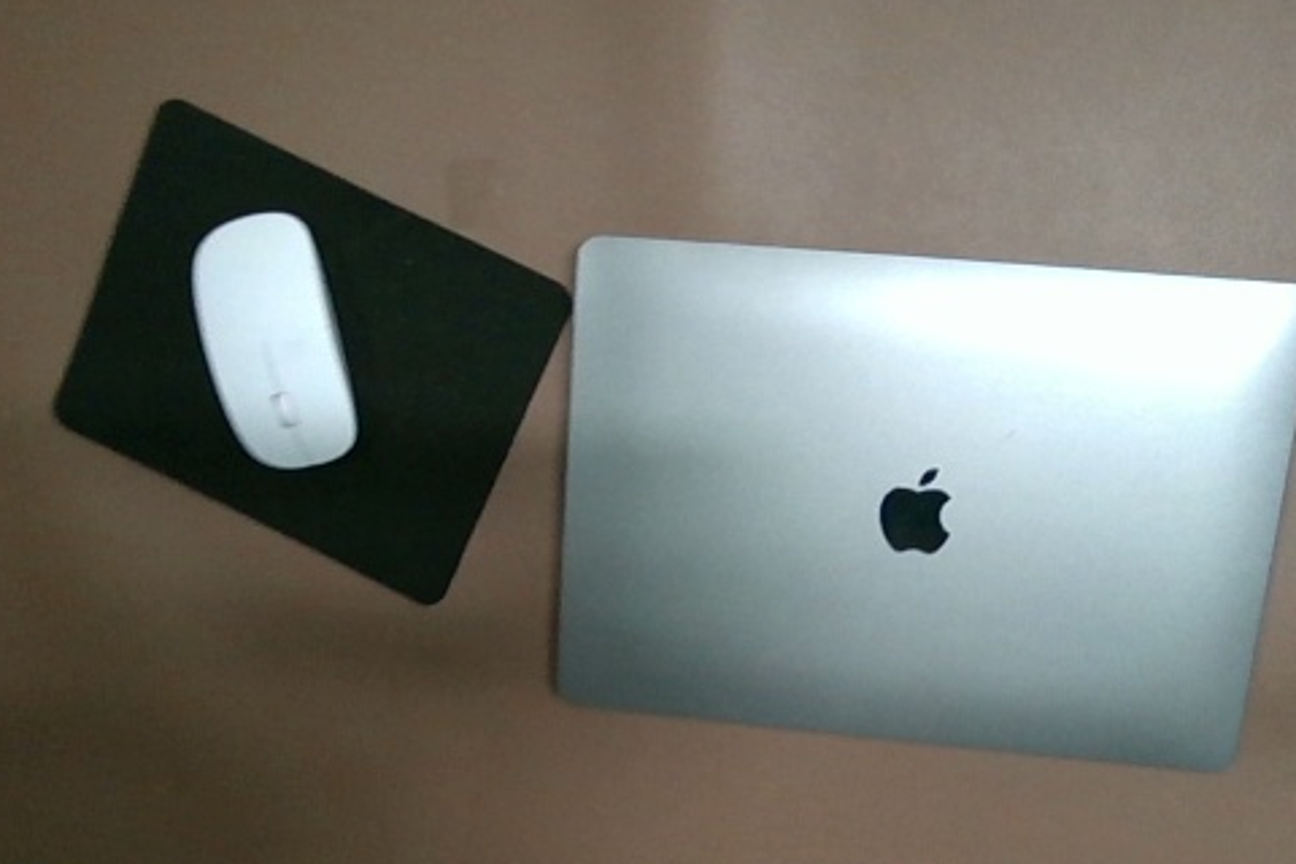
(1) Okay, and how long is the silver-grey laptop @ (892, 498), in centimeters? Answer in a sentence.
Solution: The overall length of the silver-grey laptop @ (892, 498) works out to 30.1 cm.
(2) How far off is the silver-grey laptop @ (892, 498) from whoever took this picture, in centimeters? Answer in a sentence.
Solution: The silver-grey laptop @ (892, 498) is at a depth of 44.9 cm.
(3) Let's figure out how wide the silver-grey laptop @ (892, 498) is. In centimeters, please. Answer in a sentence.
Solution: The silver-grey laptop @ (892, 498) is roughly 20.8 cm across.
